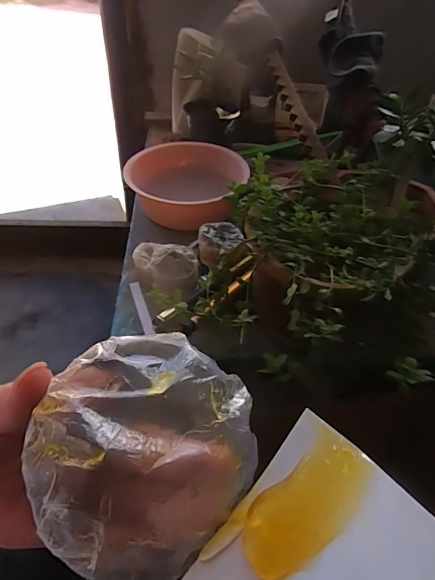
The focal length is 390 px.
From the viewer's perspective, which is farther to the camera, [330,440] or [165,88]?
[165,88]

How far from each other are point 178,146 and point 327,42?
1.438 ft

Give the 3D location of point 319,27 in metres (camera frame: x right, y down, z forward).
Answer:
(0.248, -0.638, 0.956)

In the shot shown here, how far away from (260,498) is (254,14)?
3.456 feet

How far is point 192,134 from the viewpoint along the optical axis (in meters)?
1.117

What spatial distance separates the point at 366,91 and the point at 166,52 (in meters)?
0.586

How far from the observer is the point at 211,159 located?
1.015 meters

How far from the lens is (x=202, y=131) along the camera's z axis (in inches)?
43.43

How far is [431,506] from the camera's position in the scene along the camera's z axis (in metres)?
0.718

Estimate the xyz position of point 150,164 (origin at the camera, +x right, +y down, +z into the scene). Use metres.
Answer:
(-0.181, -0.341, 1.069)

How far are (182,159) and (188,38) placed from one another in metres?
0.332

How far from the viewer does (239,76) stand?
1.087 meters

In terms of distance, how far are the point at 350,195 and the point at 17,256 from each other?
155.2 cm

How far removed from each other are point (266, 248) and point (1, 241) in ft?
5.009

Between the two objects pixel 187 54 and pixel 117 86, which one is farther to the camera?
pixel 117 86

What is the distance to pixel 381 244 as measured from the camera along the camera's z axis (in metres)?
0.566

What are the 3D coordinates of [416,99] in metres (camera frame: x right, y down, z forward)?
(0.324, -0.311, 0.639)

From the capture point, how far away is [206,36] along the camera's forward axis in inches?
40.19

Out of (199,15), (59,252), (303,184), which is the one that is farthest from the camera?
(59,252)

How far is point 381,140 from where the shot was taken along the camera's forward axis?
701 millimetres

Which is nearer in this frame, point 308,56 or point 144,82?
point 308,56

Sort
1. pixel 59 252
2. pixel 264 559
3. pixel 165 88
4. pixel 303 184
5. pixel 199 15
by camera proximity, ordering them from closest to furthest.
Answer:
pixel 264 559 → pixel 303 184 → pixel 199 15 → pixel 165 88 → pixel 59 252

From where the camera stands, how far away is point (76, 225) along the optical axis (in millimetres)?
1726
